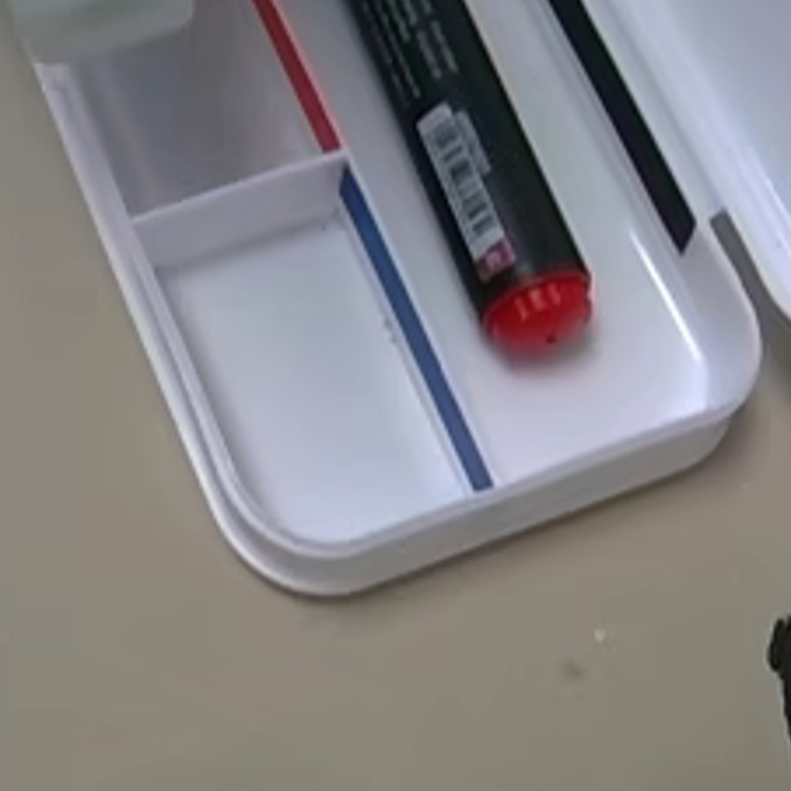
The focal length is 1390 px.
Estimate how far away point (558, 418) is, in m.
0.214
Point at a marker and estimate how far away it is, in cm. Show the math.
Pixel: (484, 183)
Edges: (377, 64), (474, 22)
Size in the image = sqrt((474 - 377)**2 + (64 - 22)**2) = 106 px
Physical size ~ 1.7 cm
Distance = focal length * physical size / size in the image = 1390 * 1.7 / 106 = 22.3 cm
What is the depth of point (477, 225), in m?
0.214
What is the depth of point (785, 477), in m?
0.219
